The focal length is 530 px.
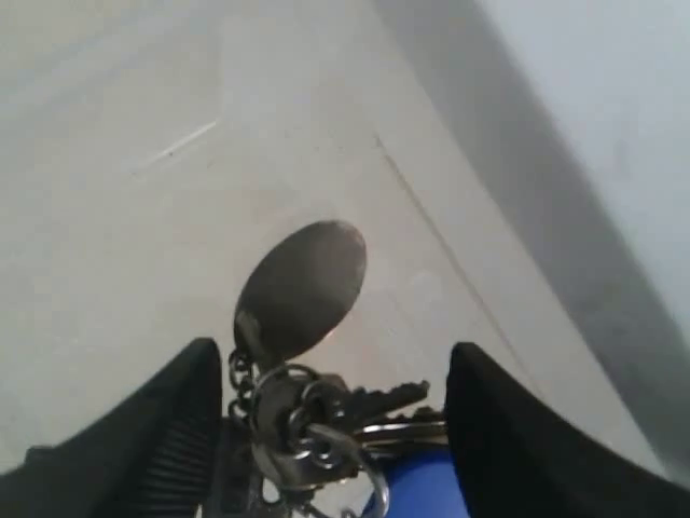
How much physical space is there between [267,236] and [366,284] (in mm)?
60

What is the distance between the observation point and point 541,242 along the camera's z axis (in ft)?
1.059

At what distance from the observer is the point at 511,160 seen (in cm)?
32.1

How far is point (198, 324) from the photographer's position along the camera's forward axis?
0.272 metres

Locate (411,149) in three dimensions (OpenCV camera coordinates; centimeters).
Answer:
(3.9, -5.1, 31.0)

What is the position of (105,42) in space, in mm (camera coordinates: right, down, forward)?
(-121, -99, 273)

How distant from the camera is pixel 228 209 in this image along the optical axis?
0.281 m

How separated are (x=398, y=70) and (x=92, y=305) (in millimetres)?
209

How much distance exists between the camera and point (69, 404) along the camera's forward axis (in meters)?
0.255

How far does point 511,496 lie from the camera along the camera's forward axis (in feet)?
0.253

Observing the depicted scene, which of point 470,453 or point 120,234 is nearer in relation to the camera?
point 470,453

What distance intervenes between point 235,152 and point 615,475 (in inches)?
9.67

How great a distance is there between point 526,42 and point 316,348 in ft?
0.691

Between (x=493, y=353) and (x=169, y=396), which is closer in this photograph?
(x=169, y=396)

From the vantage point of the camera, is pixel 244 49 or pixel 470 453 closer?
pixel 470 453

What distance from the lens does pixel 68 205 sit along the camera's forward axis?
26.2cm

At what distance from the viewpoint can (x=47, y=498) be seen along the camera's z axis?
0.061 m
